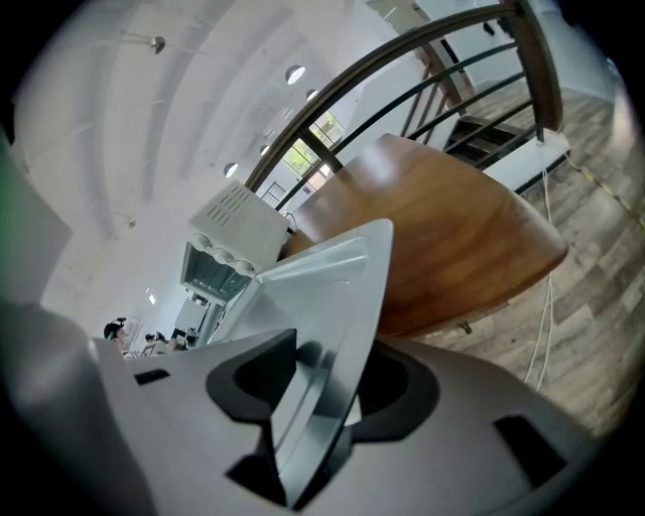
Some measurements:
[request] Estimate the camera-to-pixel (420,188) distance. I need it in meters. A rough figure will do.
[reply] 0.20
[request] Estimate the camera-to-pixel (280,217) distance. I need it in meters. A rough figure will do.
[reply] 0.54
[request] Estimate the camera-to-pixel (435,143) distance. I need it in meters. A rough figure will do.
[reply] 1.51
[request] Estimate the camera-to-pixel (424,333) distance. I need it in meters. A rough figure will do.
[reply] 0.12
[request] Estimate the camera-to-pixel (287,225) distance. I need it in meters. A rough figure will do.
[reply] 0.55
